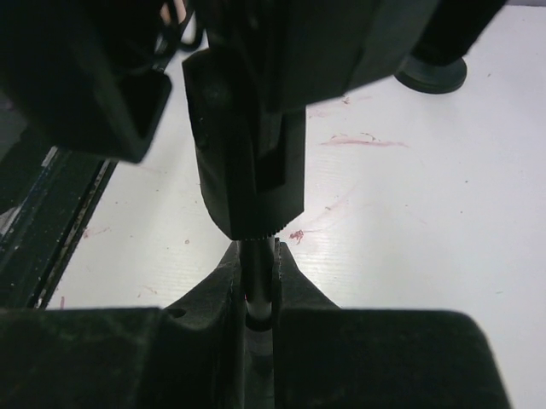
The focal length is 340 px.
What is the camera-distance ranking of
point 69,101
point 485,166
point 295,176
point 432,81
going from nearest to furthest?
point 69,101 < point 295,176 < point 485,166 < point 432,81

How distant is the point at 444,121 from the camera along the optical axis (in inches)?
17.92

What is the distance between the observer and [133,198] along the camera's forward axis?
39.0cm

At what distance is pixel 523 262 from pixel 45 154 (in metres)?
0.571

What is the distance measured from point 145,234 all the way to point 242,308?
0.926ft

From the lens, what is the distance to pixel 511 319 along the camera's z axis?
0.310 meters

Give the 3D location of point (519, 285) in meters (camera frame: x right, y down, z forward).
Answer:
(0.243, 0.078, 0.328)

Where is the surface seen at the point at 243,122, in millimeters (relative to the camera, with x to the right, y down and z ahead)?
(-8, -21, 82)

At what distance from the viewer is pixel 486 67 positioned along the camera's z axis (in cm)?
52.0

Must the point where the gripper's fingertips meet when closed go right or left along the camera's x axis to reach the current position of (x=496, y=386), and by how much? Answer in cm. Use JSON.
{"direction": "right", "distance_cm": 2.6}

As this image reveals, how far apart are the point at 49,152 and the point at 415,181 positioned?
46.1 cm

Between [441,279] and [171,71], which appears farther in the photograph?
[171,71]

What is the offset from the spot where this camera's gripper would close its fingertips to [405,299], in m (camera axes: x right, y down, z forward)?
(0.132, 0.070, 0.173)

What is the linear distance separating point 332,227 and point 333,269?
4.9cm

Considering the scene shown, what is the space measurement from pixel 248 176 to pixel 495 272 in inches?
13.54

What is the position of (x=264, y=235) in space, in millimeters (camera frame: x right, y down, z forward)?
(-3, 9, 107)

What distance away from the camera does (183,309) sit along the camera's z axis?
79 mm

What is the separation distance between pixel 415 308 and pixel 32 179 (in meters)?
0.457

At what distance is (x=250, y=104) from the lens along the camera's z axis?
8.0 centimetres

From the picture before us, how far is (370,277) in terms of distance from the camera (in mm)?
335

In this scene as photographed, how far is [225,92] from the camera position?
7.8 cm

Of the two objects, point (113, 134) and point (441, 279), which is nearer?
point (113, 134)

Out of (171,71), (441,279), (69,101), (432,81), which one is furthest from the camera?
(171,71)

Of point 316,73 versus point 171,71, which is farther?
point 171,71

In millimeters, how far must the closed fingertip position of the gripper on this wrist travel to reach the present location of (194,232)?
231

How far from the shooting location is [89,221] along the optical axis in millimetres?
375

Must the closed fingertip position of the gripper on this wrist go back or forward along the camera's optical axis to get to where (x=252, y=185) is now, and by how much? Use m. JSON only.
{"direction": "back", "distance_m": 0.056}
